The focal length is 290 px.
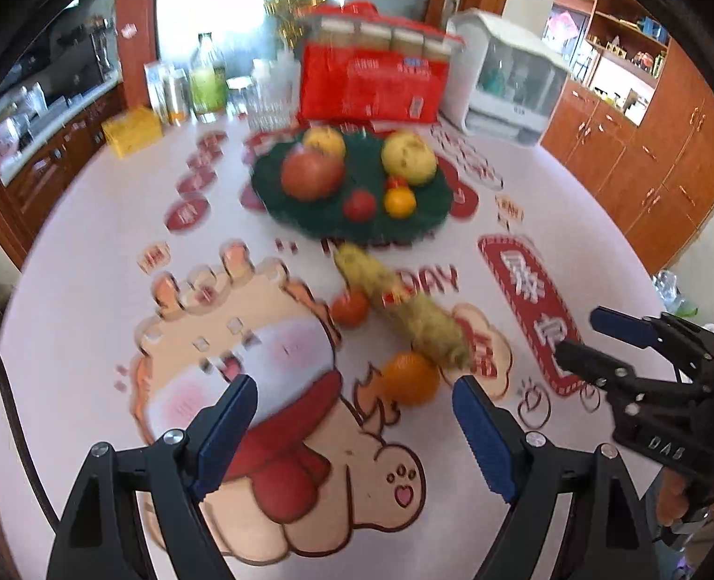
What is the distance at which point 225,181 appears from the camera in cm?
32.1

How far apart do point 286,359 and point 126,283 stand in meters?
0.19

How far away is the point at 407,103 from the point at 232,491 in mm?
608

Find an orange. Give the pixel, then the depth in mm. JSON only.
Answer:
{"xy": [408, 377], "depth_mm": 174}

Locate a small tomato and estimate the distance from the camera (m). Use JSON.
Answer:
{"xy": [349, 308], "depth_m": 0.213}

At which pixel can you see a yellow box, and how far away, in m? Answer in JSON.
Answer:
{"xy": [132, 128], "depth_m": 0.337}

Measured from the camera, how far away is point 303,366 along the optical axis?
0.669 feet

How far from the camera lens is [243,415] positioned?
3.50 inches

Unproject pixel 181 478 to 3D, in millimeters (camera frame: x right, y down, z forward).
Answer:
(-43, 46, 50)

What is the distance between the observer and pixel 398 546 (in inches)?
5.29

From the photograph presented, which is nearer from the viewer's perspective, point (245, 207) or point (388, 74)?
point (245, 207)

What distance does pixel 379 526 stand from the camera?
0.14 m

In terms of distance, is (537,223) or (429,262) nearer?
(429,262)

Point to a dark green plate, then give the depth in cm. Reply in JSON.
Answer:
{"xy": [315, 219], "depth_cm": 28.1}

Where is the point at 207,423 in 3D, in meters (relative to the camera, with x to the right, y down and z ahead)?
(-0.046, 0.040, 0.072)

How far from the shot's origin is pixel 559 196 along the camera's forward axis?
0.46 meters

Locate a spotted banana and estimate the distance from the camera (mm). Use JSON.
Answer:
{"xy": [400, 308], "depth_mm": 200}

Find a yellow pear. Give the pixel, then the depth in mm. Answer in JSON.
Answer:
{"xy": [408, 156], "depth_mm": 304}

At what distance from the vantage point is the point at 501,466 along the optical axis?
0.06m

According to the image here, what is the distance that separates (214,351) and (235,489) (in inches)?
4.15

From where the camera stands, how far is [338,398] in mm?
193

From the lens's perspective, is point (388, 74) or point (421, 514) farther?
point (388, 74)

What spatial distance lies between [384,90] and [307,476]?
55.2cm
